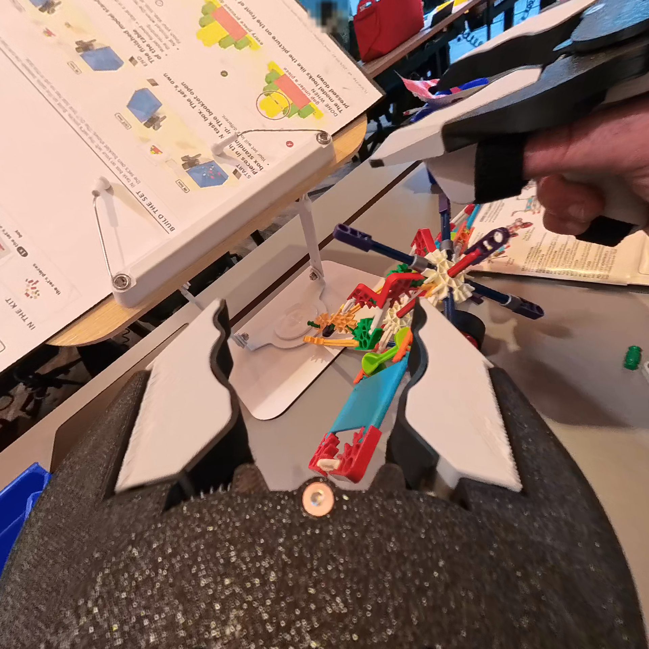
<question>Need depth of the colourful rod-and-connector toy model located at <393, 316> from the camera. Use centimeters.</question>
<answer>About 17 centimeters</answer>
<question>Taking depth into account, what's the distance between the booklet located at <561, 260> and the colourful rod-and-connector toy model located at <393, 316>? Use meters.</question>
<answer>About 0.20 meters</answer>
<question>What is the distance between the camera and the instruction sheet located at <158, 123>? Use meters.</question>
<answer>About 0.23 meters</answer>
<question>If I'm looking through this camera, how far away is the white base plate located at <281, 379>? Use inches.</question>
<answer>About 12 inches</answer>
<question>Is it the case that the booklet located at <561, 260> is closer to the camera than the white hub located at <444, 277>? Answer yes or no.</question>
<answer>No</answer>
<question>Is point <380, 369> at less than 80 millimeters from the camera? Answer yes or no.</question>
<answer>No</answer>
